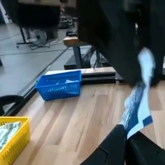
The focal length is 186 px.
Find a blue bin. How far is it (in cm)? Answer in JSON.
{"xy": [59, 85], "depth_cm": 61.4}
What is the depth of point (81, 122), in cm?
51.0
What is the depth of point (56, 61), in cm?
400.4
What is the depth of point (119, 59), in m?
0.119
